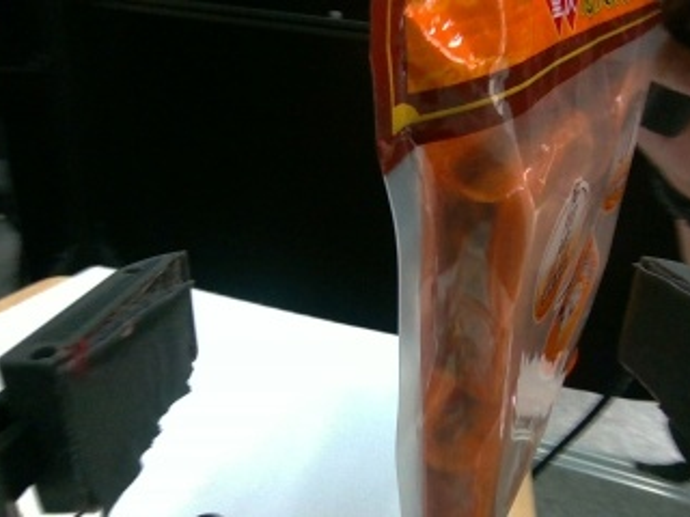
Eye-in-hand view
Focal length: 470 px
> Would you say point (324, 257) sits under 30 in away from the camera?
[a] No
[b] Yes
[a] No
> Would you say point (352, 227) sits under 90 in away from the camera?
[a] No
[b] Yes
[b] Yes
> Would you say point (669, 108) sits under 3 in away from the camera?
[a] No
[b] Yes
[a] No
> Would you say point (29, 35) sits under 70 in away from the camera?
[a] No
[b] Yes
[b] Yes
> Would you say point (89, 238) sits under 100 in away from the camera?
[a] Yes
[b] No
[a] Yes
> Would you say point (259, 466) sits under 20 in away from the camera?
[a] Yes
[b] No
[a] Yes
